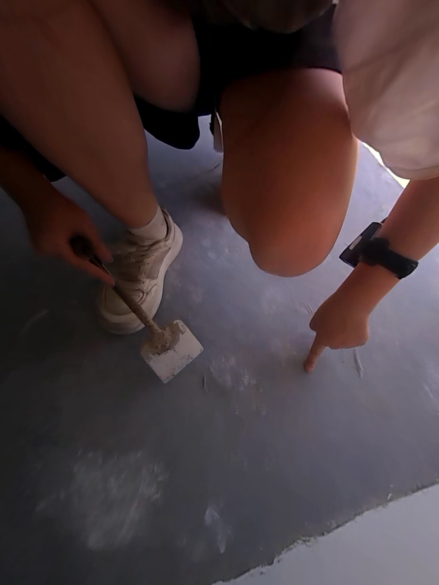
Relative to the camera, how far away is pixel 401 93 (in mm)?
200

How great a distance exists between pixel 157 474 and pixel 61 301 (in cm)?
38.1

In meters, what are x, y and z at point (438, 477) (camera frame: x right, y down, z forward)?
(0.351, 0.297, 0.384)

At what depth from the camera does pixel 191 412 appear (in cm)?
41.6

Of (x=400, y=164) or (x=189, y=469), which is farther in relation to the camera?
(x=189, y=469)

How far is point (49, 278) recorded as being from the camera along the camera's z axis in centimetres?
47.6

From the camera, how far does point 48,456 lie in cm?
38.9

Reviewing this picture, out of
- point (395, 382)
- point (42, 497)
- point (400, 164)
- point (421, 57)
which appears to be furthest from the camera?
point (395, 382)

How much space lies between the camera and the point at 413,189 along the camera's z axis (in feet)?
0.95

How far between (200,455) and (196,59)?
58.6 cm

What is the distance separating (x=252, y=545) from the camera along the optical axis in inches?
13.62

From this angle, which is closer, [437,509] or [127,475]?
[127,475]

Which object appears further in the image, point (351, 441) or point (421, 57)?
point (351, 441)

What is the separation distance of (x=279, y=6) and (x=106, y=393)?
1.793 feet

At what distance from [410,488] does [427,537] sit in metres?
0.41

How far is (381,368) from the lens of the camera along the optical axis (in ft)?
1.48

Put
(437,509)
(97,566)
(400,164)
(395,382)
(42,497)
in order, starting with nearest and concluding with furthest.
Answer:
(400,164), (97,566), (42,497), (395,382), (437,509)

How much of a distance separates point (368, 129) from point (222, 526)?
54.5 centimetres

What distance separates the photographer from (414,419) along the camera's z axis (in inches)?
16.41

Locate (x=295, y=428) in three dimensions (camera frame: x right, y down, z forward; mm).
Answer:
(132, 235, 415)

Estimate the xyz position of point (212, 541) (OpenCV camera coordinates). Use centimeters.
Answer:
(-1.0, 36.2, 34.8)

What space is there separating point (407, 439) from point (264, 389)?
248 millimetres

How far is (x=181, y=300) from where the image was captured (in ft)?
1.65
